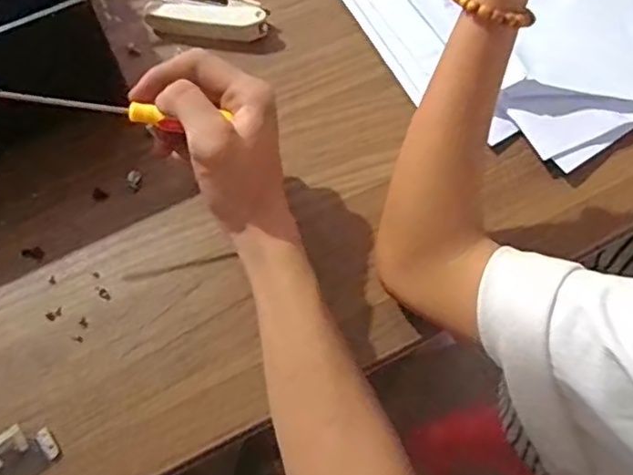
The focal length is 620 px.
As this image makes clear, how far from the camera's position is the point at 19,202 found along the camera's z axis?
0.417 meters

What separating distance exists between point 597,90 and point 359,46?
180 millimetres

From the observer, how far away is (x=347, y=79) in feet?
1.536

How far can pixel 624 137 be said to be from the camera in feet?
1.448

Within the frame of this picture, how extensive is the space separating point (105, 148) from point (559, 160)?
317mm

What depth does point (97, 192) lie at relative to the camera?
16.76 inches

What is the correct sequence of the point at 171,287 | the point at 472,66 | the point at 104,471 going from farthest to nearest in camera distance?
the point at 171,287, the point at 104,471, the point at 472,66

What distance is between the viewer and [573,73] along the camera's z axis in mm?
447

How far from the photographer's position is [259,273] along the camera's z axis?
0.350 meters

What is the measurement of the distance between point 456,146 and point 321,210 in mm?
123

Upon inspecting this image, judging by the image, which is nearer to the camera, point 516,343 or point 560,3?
point 516,343

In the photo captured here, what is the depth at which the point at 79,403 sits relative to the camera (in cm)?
37.9

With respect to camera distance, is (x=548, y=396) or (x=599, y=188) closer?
(x=548, y=396)

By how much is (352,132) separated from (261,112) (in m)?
0.117

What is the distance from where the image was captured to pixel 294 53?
46.9 centimetres

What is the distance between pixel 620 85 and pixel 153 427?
1.308 feet

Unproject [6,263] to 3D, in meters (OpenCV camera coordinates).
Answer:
(-0.205, 0.017, 0.408)

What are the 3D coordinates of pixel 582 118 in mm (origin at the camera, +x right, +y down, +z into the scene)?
(190, -85, 437)

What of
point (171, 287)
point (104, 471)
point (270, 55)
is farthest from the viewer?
point (270, 55)

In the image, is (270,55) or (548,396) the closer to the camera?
(548,396)

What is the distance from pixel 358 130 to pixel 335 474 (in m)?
0.239

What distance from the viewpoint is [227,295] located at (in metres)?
0.400

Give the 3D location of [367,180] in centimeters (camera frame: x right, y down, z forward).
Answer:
(3.6, -4.1, 43.3)
